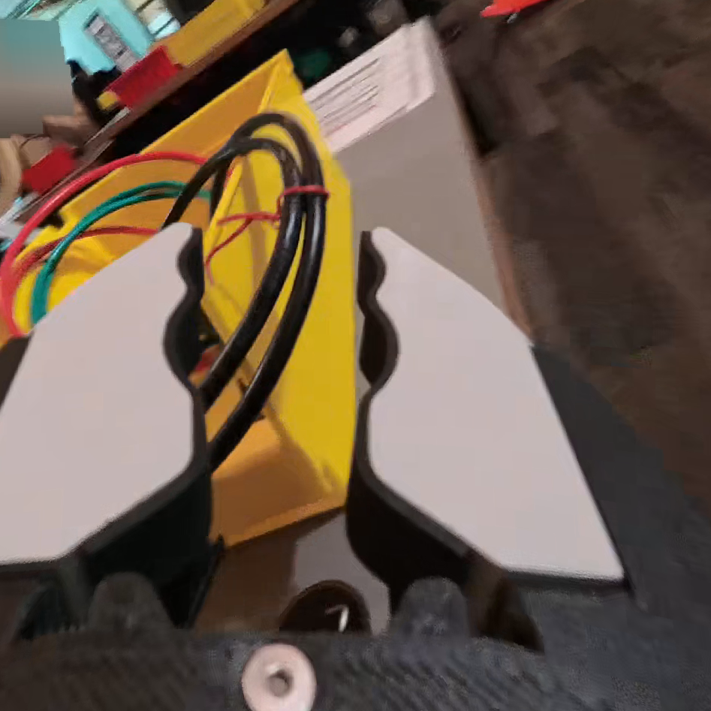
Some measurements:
In this picture, how far from the camera is the spot at <446, 586>?
Options: 0.07 meters | 0.04 meters | 0.03 meters
0.07 meters

The spot at <699, 137> from the spot at <552, 336>, distance?
Options: 0.65 meters | 0.39 meters
0.65 meters

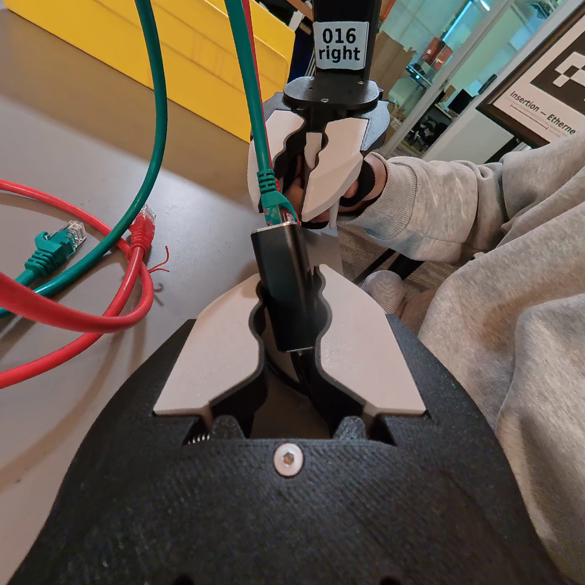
In this picture, how far from the camera is the spot at <7, 111>?
Options: 0.60 meters | 0.33 meters | 0.18 meters | 1.08 meters
0.18 meters

The spot at <292, 434> from the spot at <181, 9>, distance?
Options: 0.38 meters | 0.77 meters | 1.56 meters
0.38 meters

